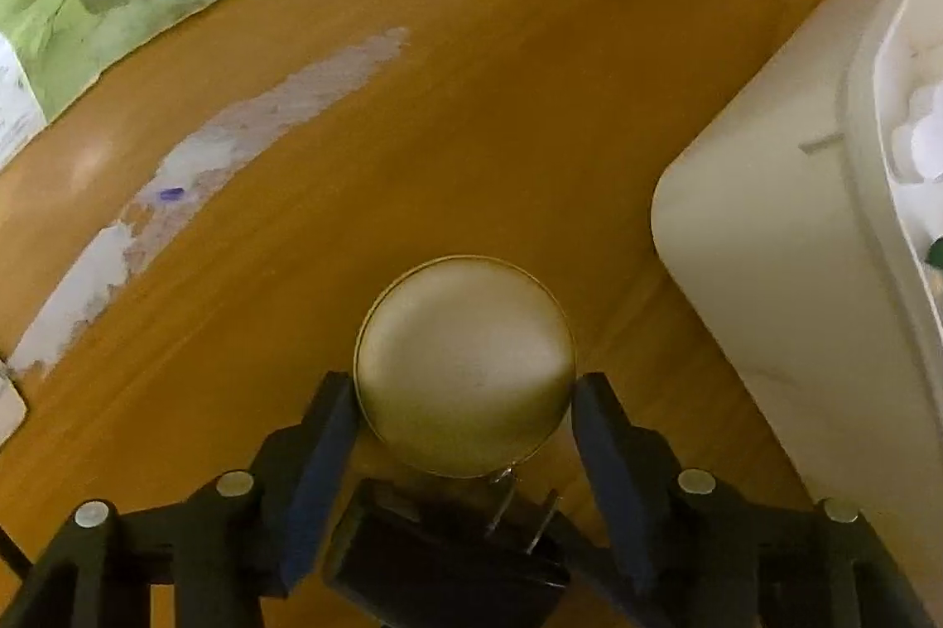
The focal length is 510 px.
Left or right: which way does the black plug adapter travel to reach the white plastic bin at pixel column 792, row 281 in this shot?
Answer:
right
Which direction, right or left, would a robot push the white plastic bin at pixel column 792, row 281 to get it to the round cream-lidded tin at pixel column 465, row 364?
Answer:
left
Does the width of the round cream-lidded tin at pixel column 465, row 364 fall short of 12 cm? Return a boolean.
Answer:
true
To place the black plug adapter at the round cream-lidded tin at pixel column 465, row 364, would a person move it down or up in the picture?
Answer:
up
